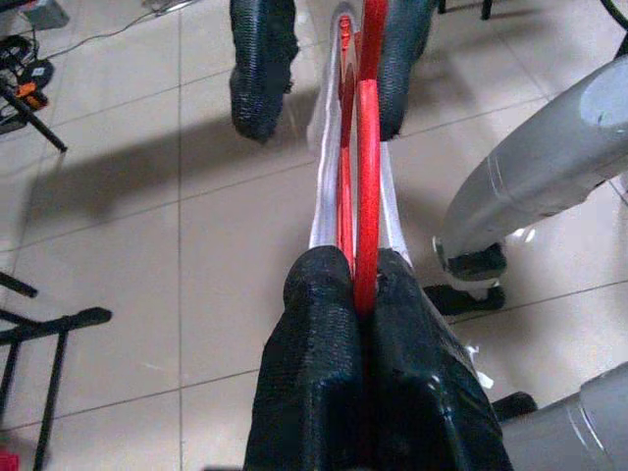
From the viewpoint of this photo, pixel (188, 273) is 41.4 inches away.
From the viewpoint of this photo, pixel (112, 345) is 39.2 inches away.
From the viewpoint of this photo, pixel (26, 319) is 39.7 inches away.
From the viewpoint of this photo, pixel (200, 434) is 33.9 inches away.
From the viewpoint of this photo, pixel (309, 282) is 2.9 inches away.
